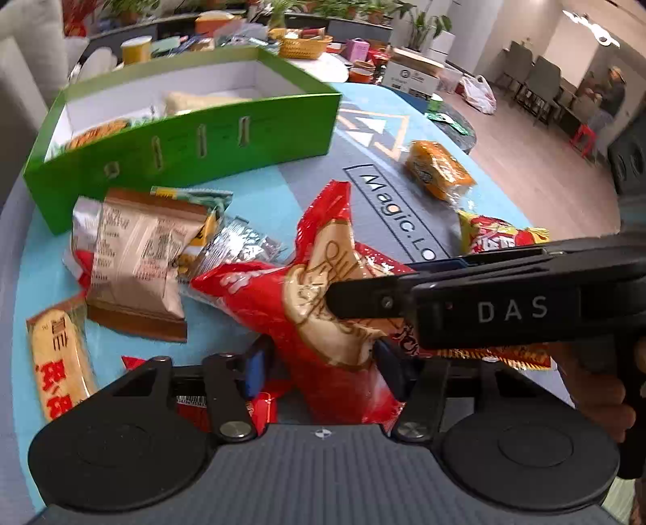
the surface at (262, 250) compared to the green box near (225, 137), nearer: surface at (262, 250)
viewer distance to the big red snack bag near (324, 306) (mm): 132
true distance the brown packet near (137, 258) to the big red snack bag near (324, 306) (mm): 109
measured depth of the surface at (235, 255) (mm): 170
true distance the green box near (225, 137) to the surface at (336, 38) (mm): 2555
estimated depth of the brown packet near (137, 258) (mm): 148
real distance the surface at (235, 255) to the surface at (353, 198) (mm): 129
